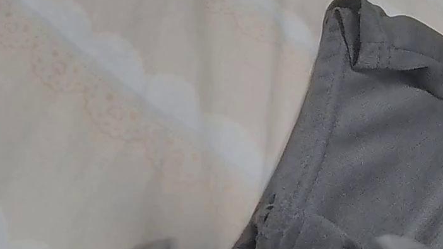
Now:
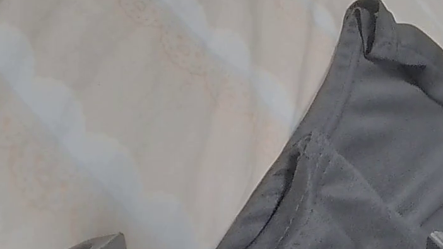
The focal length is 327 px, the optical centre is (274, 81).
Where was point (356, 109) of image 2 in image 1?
[344, 142]
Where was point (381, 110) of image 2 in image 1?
[377, 134]
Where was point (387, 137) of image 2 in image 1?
[388, 167]
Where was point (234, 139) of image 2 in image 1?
[187, 216]
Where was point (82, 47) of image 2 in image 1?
out of view
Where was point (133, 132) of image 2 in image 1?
[62, 230]
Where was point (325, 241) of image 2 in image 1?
out of view
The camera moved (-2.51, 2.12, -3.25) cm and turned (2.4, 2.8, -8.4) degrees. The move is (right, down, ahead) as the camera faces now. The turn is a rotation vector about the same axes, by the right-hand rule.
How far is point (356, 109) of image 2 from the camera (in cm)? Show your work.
In image 1: (344, 142)
Lens distortion: small
Without the rotation = (344, 142) rotated by (-2.4, -2.8, 8.4) degrees = (317, 164)
Shift in y = 164 - 109 = 55 px
Pixels from centre = 164 - 81 = 83 px
Depth = (focal length · move down - pixels from centre · move ahead) / shift = (327 · 2.12 - 83 · (-3.25)) / 55 = (693.24 - (-269.75)) / 55 = 962.99 / 55 = 17.5 cm
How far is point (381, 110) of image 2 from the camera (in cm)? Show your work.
In image 1: (377, 134)
Lens distortion: small
Without the rotation = (377, 134) rotated by (-2.4, -2.8, 8.4) degrees = (351, 161)
Shift in y = 161 - 110 = 51 px
Pixels from centre = 161 - 81 = 80 px
Depth = (focal length · move down - pixels from centre · move ahead) / shift = (327 · 2.12 - 80 · (-3.25)) / 51 = (693.24 - (-260)) / 51 = 953.24 / 51 = 18.7 cm
